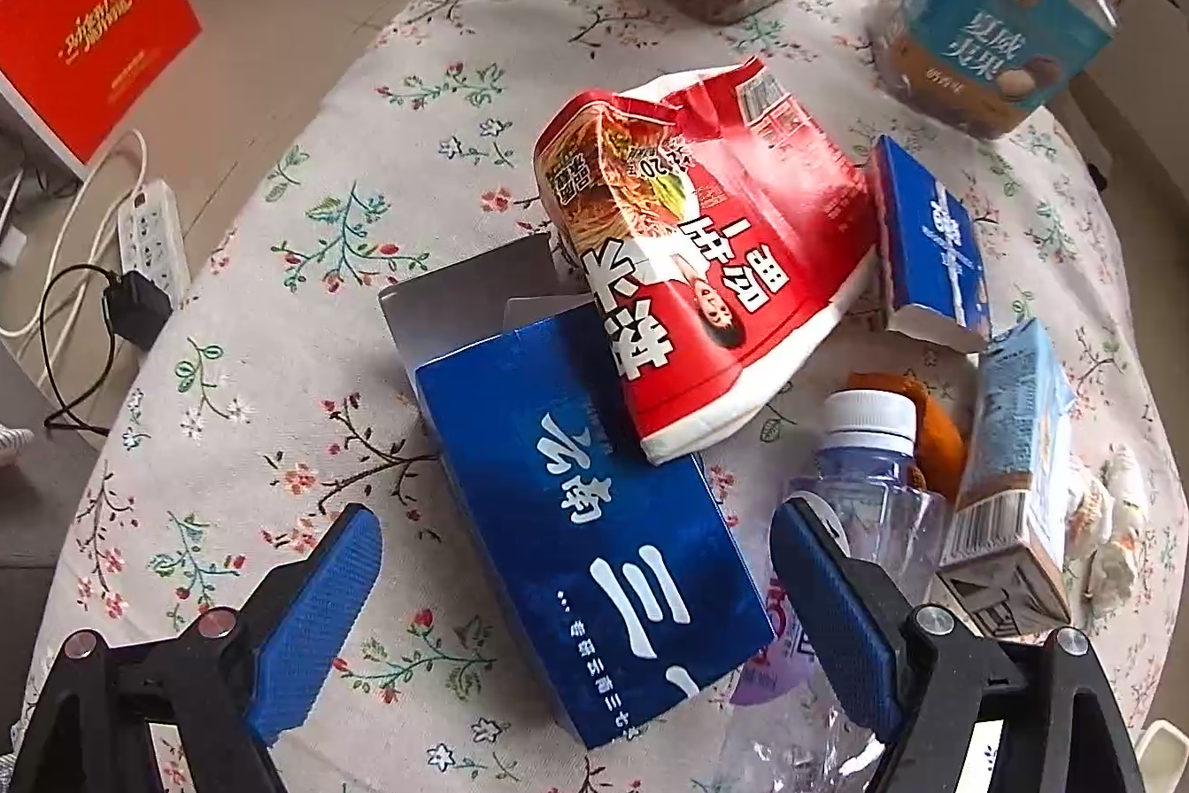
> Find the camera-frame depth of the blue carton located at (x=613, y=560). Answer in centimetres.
12.2cm
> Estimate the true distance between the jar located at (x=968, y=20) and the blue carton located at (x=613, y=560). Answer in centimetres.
27.2cm
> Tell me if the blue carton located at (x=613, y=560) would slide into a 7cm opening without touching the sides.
Yes
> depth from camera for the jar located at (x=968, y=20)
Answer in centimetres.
16.5cm
